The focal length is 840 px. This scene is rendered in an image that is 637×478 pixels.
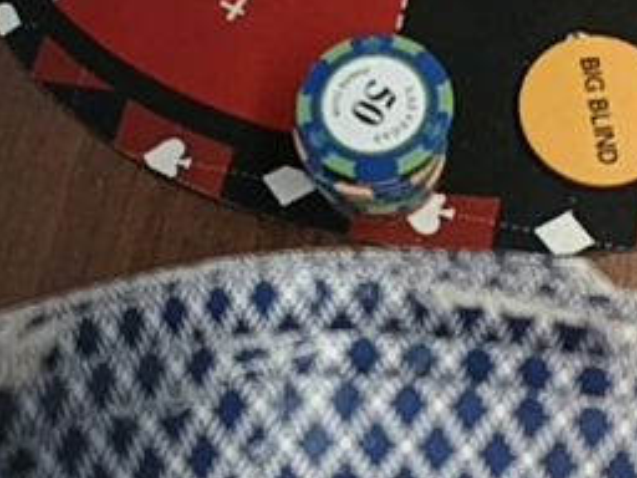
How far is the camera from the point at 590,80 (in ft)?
0.790

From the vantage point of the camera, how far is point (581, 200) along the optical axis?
0.235 metres

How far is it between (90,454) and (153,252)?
21.0 centimetres

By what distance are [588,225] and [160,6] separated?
0.160m

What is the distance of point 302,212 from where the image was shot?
0.251m

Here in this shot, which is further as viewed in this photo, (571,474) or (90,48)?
(90,48)

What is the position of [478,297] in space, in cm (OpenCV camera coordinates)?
(1.1, 0.4, 5.6)

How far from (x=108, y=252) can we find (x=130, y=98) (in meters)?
0.053

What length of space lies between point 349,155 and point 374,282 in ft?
0.491

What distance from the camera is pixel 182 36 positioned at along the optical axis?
0.275 meters

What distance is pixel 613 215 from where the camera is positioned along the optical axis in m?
0.233

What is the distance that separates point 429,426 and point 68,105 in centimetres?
25.0

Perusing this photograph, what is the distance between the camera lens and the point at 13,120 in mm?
283

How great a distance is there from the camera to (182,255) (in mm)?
257

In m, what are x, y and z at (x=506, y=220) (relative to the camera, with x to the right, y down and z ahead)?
(0.054, -0.005, 0.238)

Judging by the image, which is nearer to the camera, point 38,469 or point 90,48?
point 38,469

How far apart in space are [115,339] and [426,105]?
0.525ft

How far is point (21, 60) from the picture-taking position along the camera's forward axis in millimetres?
287

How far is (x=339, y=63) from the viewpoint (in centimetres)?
21.2

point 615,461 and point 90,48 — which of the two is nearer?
point 615,461

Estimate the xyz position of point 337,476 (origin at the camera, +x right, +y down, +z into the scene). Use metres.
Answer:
(0.001, 0.015, 0.052)
